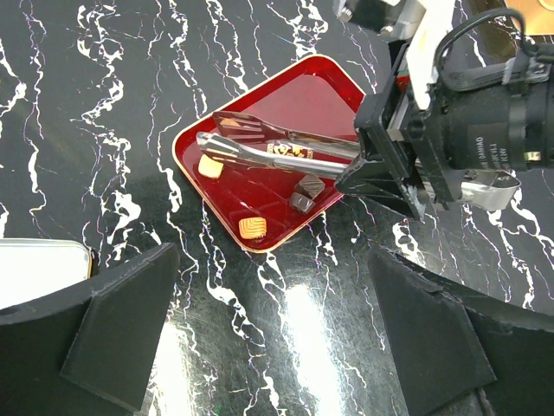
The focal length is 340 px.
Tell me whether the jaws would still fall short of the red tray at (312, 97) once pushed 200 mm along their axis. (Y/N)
Y
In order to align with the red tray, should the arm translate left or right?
right
